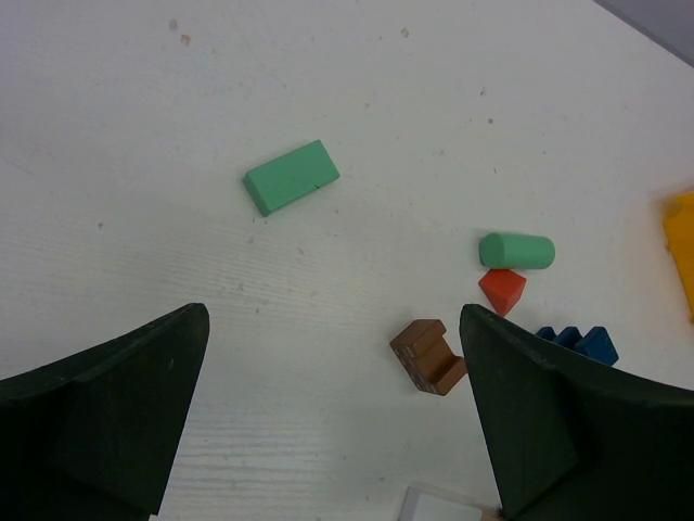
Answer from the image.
(1) Trimming the image from the bottom edge upward, which of the brown block at (420, 335) or the rounded green block at (502, 250) stays visible longer?
Solution: the rounded green block
(2) Tap the brown block at (420, 335) on its right side, camera view. Does the brown block at (420, 335) end up closer or farther, relative to the blue block at (596, 346)?
Solution: farther
(3) Suppose the picture is rotated 270 degrees clockwise. Is the blue block at (596, 346) then in the bottom or top half?
Solution: top
(4) From the camera's view, to sweep the rounded green block at (502, 250) away from the gripper, do you sweep to the right?
Solution: yes
(5) If the photo is revealed on screen with a downward wipe, which of the blue block at (596, 346) or the rounded green block at (502, 250) shows up first?
Solution: the rounded green block
